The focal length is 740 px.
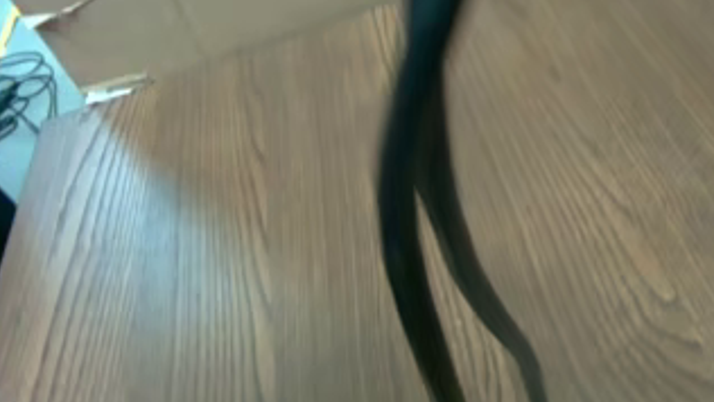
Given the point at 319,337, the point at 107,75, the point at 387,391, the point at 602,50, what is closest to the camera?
the point at 387,391

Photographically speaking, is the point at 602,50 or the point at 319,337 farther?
the point at 602,50

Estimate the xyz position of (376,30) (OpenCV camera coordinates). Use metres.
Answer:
(0.023, -0.185, 0.801)

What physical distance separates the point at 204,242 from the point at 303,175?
10.5 cm

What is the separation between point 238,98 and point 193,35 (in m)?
0.10

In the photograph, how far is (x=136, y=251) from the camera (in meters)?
0.68

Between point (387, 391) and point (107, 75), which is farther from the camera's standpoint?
point (107, 75)

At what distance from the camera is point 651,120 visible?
58.6cm

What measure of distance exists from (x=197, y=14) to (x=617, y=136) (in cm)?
47.3

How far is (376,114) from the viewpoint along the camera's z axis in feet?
2.31

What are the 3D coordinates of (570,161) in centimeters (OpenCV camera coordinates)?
(17.5, -3.2, 58.4)

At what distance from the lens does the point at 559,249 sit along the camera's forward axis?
530 mm

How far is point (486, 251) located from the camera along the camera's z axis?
21.70 inches

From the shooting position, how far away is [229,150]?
29.10 inches

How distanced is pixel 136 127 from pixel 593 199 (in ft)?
1.64

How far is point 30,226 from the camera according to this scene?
2.475 feet

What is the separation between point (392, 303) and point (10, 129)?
96.72 inches

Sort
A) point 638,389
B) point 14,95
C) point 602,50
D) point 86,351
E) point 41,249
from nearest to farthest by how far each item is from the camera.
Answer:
point 638,389, point 86,351, point 602,50, point 41,249, point 14,95

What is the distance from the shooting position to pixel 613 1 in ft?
2.33

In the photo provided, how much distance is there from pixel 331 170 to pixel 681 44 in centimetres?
33.8

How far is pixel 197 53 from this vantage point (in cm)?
85.2

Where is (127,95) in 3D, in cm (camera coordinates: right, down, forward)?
(-25.5, -11.9, 86.5)
